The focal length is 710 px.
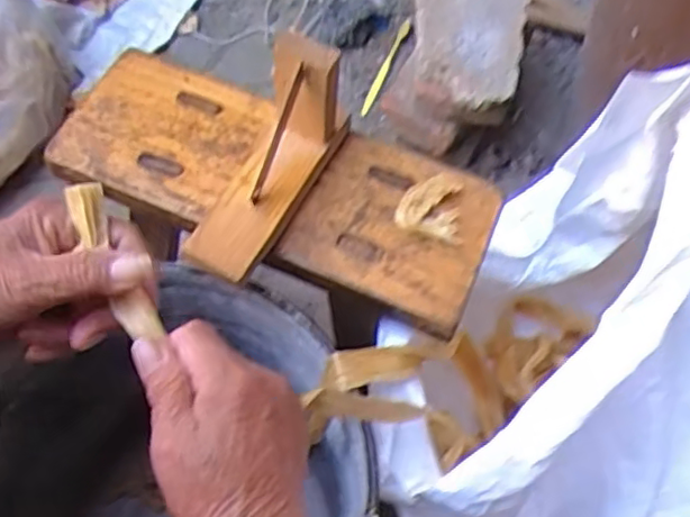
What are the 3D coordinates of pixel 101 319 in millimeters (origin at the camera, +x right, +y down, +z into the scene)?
(-124, 31, 358)

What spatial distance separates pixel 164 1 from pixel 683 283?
1.03m

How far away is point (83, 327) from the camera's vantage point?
0.36m

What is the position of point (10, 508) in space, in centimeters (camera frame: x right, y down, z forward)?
(-27.0, 20.2, 57.0)

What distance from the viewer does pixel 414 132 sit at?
0.89 meters

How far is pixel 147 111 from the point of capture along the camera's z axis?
531 mm

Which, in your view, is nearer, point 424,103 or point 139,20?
point 424,103

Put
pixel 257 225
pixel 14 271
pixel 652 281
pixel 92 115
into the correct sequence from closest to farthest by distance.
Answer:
pixel 652 281 < pixel 14 271 < pixel 257 225 < pixel 92 115

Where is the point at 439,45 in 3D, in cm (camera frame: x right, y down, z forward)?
(11.3, -25.4, 84.2)

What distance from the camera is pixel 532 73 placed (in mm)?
1031

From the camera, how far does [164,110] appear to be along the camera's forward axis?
533 mm

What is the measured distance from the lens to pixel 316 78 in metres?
0.44

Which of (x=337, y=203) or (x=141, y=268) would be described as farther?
(x=337, y=203)

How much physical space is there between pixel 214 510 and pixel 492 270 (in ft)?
1.24

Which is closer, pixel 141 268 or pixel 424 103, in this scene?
pixel 141 268

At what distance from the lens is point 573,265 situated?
0.62 meters

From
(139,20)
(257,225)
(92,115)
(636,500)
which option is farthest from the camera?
(139,20)

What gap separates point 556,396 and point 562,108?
74.2 cm

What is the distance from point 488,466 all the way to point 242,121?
30.6 centimetres

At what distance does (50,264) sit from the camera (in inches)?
13.16

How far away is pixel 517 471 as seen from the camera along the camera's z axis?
0.34 m

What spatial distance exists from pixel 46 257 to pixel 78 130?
22.2 centimetres

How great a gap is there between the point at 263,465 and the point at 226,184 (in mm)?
244
